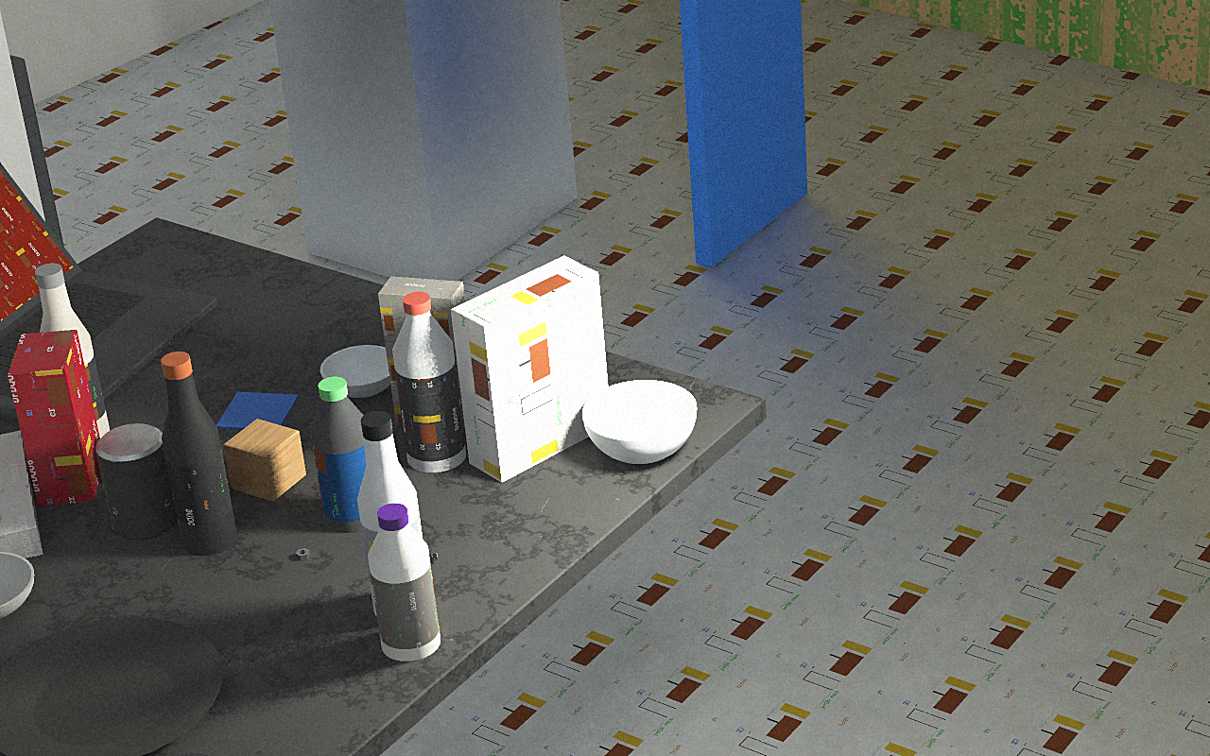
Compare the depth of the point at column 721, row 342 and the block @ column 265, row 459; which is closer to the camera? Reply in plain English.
In the depth comparison of the point at column 721, row 342 and the block @ column 265, row 459, the closer one is the block @ column 265, row 459.
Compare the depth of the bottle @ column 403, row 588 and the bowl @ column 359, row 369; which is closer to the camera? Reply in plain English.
In the depth comparison of the bottle @ column 403, row 588 and the bowl @ column 359, row 369, the closer one is the bottle.
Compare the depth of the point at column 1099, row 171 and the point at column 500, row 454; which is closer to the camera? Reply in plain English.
In the depth comparison of the point at column 1099, row 171 and the point at column 500, row 454, the closer one is the point at column 500, row 454.
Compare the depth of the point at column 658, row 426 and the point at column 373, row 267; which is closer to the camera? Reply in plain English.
In the depth comparison of the point at column 658, row 426 and the point at column 373, row 267, the closer one is the point at column 658, row 426.
